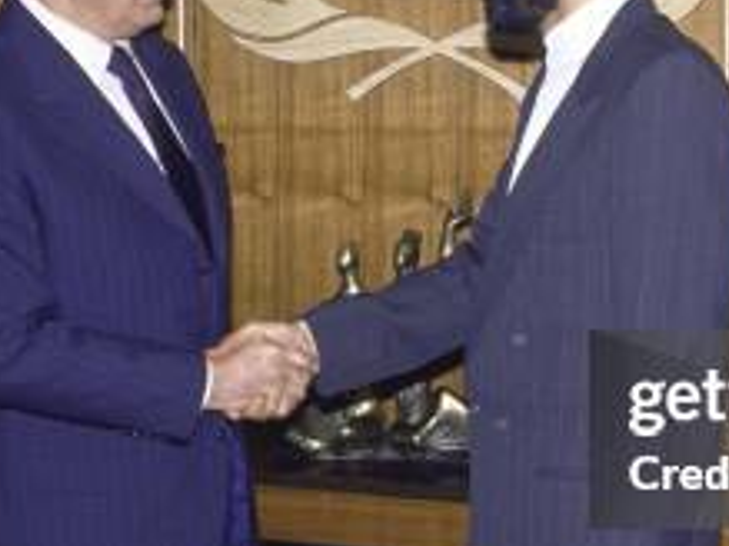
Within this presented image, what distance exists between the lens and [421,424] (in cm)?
326

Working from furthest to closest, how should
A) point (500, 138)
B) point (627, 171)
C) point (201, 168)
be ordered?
point (500, 138), point (201, 168), point (627, 171)

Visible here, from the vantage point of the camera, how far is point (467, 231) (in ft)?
10.6

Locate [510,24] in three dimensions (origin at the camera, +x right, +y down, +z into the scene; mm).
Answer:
(196, -332, 2482)

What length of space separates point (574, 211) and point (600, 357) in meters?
0.18

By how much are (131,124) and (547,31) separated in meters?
0.60

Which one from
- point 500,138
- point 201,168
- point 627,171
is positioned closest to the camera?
point 627,171

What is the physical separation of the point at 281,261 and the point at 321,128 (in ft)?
0.87

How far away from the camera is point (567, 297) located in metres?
2.28

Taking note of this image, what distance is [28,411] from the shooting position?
8.13 feet

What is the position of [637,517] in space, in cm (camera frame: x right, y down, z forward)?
(32, 29, 221)

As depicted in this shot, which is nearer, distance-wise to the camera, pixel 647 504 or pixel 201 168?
pixel 647 504

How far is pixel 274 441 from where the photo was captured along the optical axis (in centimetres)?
330

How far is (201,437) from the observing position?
2.61 metres

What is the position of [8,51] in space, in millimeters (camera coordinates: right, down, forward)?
(-480, -299, 2516)

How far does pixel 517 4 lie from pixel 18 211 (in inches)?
28.0

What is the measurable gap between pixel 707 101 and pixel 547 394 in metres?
0.41

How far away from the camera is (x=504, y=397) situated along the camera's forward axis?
2352 mm

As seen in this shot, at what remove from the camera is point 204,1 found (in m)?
3.51

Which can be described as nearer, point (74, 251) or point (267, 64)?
point (74, 251)

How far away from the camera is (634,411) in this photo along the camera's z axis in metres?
2.19

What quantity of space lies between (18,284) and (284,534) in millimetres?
816

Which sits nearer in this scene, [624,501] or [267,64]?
[624,501]
